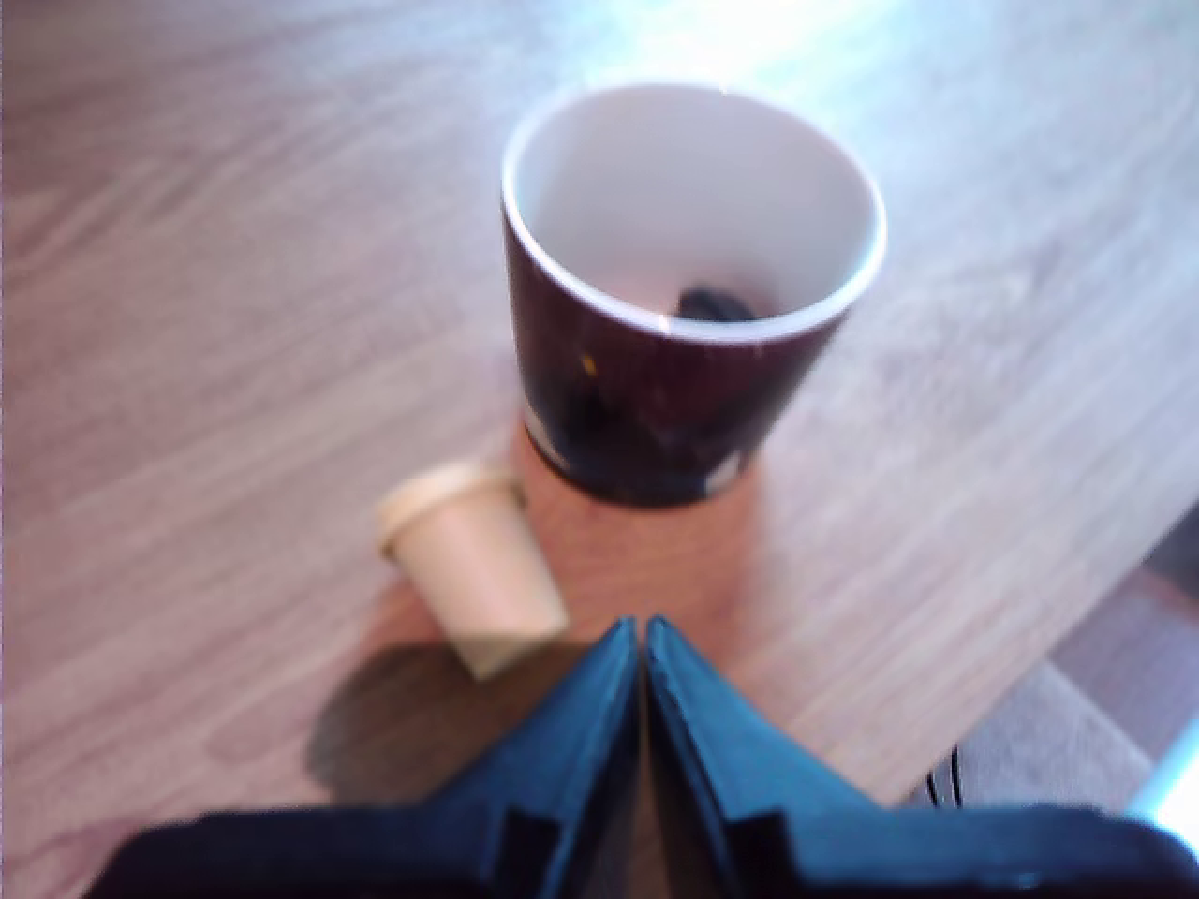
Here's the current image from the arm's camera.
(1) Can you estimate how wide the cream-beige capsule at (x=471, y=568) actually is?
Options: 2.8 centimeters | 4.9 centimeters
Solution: 2.8 centimeters
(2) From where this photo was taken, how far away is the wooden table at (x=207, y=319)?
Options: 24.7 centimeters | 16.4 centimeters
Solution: 24.7 centimeters
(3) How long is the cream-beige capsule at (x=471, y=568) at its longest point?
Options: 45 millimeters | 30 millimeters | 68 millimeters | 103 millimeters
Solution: 45 millimeters
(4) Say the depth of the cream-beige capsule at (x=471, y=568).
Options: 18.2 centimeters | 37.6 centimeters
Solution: 18.2 centimeters
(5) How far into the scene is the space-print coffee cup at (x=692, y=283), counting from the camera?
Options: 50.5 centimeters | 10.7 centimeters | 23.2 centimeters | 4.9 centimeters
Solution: 23.2 centimeters
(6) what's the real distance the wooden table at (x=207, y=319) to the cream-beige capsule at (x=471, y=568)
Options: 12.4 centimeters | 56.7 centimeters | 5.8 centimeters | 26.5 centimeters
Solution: 12.4 centimeters
